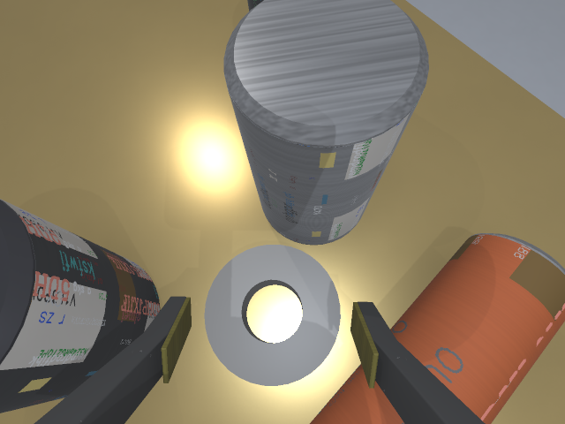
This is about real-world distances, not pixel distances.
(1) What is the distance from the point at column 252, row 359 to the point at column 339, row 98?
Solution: approx. 133 millimetres
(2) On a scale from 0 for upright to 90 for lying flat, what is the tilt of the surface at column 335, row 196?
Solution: approx. 0°
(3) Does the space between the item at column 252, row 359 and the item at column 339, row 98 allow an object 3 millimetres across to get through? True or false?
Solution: true
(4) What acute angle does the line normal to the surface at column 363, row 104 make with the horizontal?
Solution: approx. 90°
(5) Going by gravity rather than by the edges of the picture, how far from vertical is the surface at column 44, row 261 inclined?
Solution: approx. 0°
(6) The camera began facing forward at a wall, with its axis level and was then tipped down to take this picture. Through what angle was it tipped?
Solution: approx. 70°
